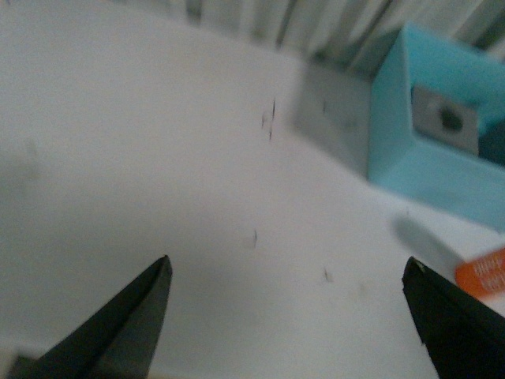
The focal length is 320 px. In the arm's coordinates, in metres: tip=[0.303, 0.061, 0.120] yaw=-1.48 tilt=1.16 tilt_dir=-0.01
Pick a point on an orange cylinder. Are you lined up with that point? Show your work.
Orange cylinder: pixel (479, 276)
Spot straight below the gripper: (202, 360)
Error right in the image ~ 0.290 m
Error up in the image ~ 0.086 m
Image right, in the arm's axes = (cos(yaw), sin(yaw)) = (cos(-1.48), sin(-1.48)) = (0.091, -0.996)
Image up, in the arm's axes = (-sin(yaw), cos(yaw)) = (0.996, 0.091)
Move = error right * image right + error up * image up = 0.290 * (0.091, -0.996) + 0.086 * (0.996, 0.091) = (0.112, -0.281) m
Target = tip + move = (0.303, 0.061) + (0.112, -0.281) = (0.415, -0.220) m
Length of the move = sqrt(0.112**2 + (-0.281)**2) = 0.302 m
Lined up (within 0.02 m)? 0.302 >= 0.02, so no
